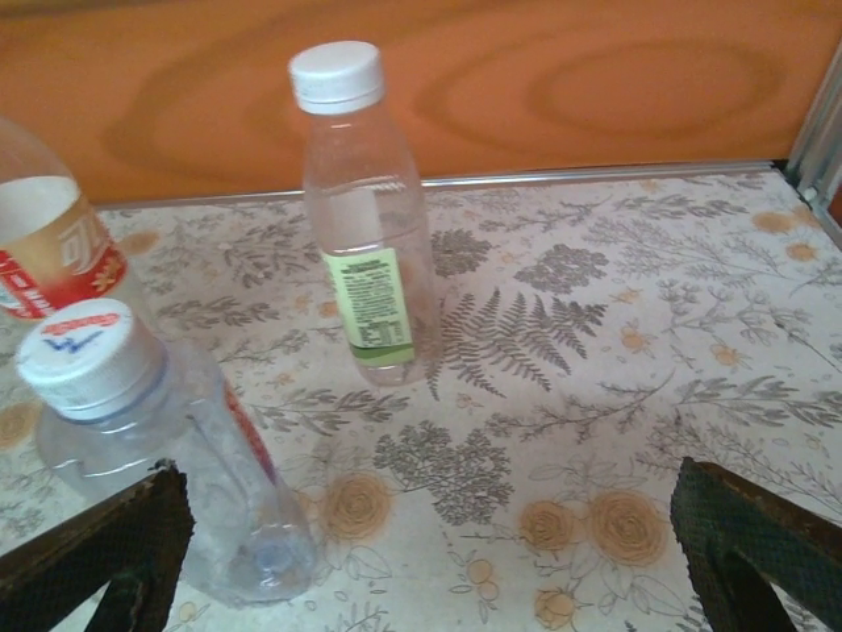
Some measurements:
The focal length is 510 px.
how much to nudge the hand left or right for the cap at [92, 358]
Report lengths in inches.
Left by 3.5 inches.
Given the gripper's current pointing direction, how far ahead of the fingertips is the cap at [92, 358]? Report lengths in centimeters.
Roughly 4.2 centimeters.
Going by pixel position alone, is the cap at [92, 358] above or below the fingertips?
Above.
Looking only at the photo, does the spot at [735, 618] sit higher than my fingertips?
No.
